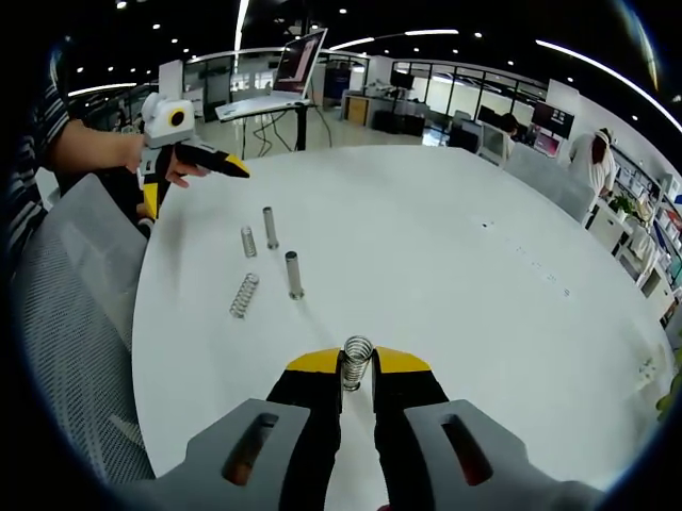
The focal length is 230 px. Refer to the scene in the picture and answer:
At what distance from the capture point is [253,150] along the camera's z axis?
108.74 inches

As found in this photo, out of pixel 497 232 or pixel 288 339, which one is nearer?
pixel 288 339

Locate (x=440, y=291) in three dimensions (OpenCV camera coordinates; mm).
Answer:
(110, 47, 256)

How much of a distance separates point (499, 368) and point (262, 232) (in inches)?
13.81

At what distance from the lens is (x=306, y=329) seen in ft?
0.676

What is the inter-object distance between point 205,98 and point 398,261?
5.934 m

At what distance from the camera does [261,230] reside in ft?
1.043

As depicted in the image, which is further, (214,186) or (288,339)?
(214,186)

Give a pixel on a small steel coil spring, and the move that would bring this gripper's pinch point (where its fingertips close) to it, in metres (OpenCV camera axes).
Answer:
[356,362], offset (0.000, 0.000, -0.010)

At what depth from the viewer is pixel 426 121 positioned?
4.754 metres

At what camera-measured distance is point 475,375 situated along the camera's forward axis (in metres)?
0.173

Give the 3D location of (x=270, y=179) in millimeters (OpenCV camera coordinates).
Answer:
(-175, -161, 457)

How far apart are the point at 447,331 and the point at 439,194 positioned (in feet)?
1.152

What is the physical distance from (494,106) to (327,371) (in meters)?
6.031

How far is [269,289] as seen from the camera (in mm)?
238

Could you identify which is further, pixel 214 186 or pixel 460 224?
pixel 214 186

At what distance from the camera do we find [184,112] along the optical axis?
0.656 ft

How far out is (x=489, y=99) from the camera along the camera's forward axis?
143.79 inches
